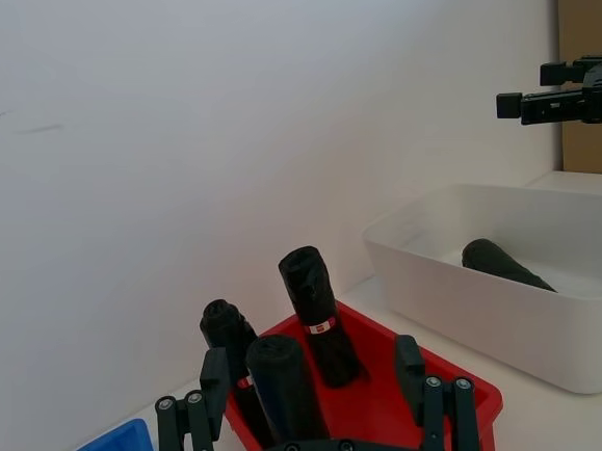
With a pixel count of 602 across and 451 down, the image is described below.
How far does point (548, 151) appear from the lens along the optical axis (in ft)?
2.77

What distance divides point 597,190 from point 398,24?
45.8cm

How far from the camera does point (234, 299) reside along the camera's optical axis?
54.7 centimetres

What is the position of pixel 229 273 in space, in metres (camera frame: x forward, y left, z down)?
(0.536, 0.094, 0.063)

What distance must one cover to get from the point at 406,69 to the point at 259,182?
11.66 inches

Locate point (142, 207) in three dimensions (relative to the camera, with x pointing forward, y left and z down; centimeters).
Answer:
(46.6, 18.1, -2.1)

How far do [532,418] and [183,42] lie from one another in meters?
0.52

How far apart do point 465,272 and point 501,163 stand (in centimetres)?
46.7

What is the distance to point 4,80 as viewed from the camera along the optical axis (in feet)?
1.25

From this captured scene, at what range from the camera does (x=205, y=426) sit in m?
0.15

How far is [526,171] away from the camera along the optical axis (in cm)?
82.0

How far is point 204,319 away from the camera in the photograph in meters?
0.36

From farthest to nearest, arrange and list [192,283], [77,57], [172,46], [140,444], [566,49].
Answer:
[566,49], [192,283], [172,46], [77,57], [140,444]

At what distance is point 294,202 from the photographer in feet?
1.86

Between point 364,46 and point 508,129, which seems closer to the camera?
point 364,46

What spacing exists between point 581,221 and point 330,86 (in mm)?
353

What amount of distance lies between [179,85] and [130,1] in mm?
96

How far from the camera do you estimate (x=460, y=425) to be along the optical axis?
14.4cm

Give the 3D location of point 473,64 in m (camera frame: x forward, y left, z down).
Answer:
(0.696, -0.294, -0.274)

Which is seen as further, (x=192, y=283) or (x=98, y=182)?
(x=192, y=283)

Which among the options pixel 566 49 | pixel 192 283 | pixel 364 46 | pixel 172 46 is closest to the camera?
pixel 172 46

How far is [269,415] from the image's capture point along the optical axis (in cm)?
28.8

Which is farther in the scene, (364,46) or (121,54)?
(364,46)
